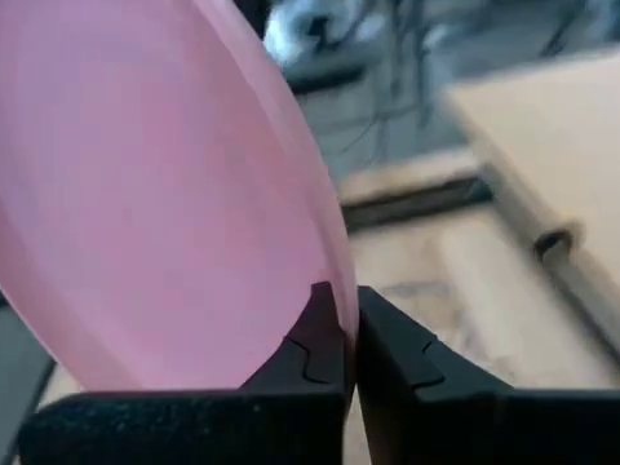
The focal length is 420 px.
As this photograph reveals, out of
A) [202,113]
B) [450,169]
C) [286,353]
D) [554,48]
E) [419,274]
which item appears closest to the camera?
[286,353]

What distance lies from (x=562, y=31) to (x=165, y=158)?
11.877 feet

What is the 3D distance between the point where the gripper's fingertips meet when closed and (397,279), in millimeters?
536

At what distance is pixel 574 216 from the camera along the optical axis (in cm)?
66.4

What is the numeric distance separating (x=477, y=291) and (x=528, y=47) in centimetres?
307.0

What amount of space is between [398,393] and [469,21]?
131.43 inches

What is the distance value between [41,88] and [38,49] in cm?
1.3

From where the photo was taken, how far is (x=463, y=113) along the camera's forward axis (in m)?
1.018

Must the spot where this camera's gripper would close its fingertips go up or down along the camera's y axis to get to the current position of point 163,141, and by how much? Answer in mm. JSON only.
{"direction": "up", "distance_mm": 46}

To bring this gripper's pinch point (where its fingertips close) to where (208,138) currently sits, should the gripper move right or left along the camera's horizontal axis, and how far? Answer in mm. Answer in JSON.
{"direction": "left", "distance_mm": 39}

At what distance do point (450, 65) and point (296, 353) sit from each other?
3406 mm

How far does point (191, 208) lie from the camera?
0.133 metres

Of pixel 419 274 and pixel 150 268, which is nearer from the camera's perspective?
pixel 150 268

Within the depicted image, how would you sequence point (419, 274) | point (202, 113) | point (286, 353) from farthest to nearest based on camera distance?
point (419, 274) → point (202, 113) → point (286, 353)

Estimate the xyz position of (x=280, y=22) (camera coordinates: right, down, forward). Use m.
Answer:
(-0.073, -0.528, 1.054)

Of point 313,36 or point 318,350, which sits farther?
point 313,36

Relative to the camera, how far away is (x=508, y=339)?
1.685ft

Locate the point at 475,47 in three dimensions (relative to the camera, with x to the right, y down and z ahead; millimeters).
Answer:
(1261, -1408, 3167)

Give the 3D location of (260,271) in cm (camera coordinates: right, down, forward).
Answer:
(-1.5, 1.2, 12.8)

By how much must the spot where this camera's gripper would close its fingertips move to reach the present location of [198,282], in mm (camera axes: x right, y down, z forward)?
(-51, -2, 40)

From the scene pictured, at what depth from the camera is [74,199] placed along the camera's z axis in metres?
0.160

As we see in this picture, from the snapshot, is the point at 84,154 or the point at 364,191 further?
the point at 364,191

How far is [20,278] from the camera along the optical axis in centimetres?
17.7

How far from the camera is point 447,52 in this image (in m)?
3.198

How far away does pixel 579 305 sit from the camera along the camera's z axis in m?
0.515

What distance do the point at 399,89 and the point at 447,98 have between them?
190.1 centimetres

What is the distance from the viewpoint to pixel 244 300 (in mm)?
138
